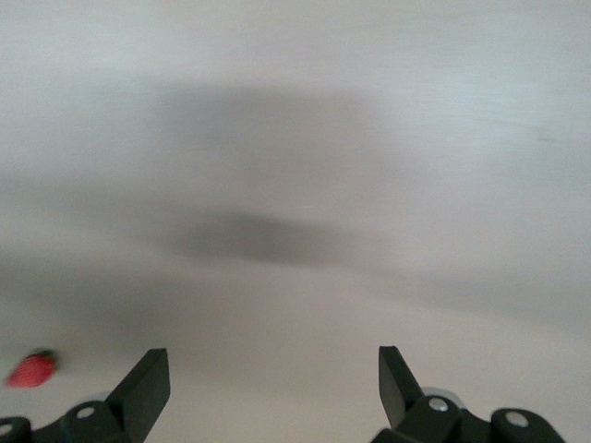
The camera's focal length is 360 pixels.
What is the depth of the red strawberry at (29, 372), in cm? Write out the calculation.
Actual span ≈ 2.9 cm
Edge pixels: (25, 357), (34, 386)
Apparent span = √((34 − 25)² + (386 − 357)²) = 30 px
Distance from the camera = focal length × actual span / apparent span = 360 × 2.9 / 30 = 34.8 cm
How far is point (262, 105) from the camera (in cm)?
25.0
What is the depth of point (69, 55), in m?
0.262
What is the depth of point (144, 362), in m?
0.133
